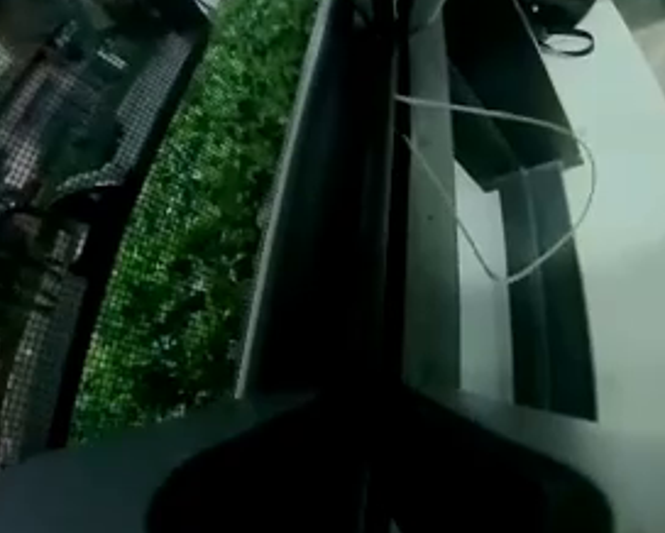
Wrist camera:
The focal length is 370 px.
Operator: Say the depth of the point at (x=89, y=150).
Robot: I'd estimate 35.5 cm.
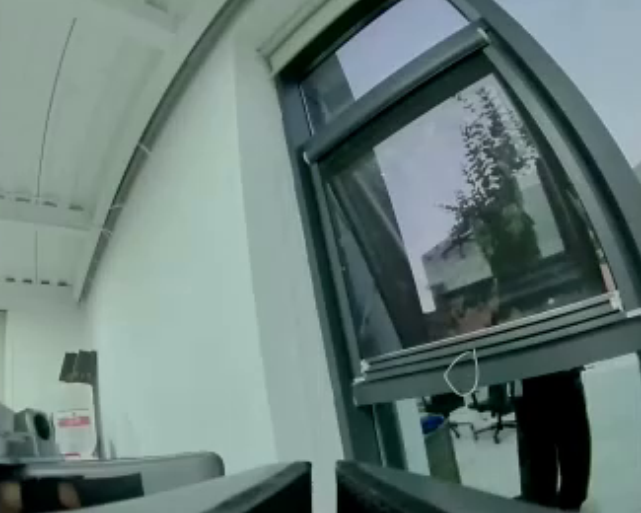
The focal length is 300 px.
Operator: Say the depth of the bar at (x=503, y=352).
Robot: I'd estimate 57.2 cm.
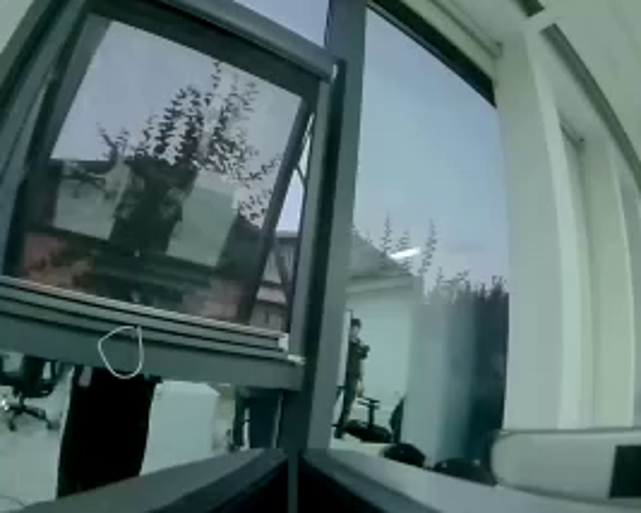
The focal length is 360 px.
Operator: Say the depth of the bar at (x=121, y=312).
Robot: I'd estimate 61.4 cm.
